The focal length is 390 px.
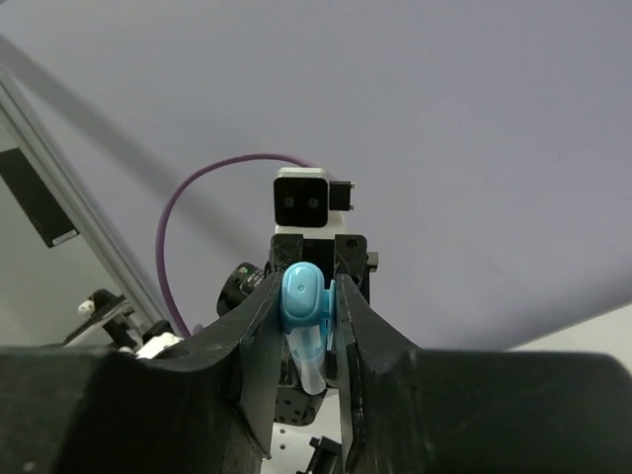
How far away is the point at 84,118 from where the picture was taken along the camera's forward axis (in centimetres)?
63.3

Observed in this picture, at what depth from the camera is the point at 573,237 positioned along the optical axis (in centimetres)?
66.3

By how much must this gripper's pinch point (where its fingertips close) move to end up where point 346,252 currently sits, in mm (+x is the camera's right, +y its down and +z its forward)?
(20, -7, 110)

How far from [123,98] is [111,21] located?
0.366 ft

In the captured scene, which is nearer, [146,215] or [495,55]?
[495,55]

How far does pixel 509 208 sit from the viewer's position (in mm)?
654

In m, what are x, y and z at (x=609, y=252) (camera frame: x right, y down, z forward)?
(0.497, 0.031, 0.667)

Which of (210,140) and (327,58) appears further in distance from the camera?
(210,140)

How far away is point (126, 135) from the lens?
0.64 metres

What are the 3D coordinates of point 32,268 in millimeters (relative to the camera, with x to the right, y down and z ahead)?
(-1064, 123, 1393)

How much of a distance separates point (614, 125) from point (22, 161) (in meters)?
1.03

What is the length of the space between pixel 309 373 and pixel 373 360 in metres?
0.10

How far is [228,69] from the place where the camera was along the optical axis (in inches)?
23.62

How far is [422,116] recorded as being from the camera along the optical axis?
612 mm

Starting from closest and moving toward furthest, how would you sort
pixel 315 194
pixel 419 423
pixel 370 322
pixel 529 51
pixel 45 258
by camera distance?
pixel 419 423
pixel 370 322
pixel 315 194
pixel 529 51
pixel 45 258

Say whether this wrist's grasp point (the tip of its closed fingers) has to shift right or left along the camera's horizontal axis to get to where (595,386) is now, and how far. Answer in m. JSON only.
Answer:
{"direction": "right", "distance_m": 0.028}

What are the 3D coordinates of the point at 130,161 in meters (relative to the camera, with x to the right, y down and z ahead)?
(-0.328, -0.123, 0.653)

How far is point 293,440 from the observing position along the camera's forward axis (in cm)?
46.1

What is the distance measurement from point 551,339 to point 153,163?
73.9 cm

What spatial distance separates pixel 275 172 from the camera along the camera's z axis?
2.106ft

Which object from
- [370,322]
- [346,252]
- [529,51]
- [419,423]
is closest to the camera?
[419,423]

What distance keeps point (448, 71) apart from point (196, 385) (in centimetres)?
63.7

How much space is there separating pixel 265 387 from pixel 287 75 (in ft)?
1.88

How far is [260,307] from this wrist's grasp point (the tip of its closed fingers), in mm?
44

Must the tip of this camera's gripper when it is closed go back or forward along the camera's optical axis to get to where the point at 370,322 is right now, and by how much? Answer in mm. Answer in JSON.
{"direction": "back", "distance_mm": 54}

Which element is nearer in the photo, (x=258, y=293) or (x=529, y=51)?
(x=258, y=293)

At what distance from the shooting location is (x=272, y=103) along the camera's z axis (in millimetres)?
614
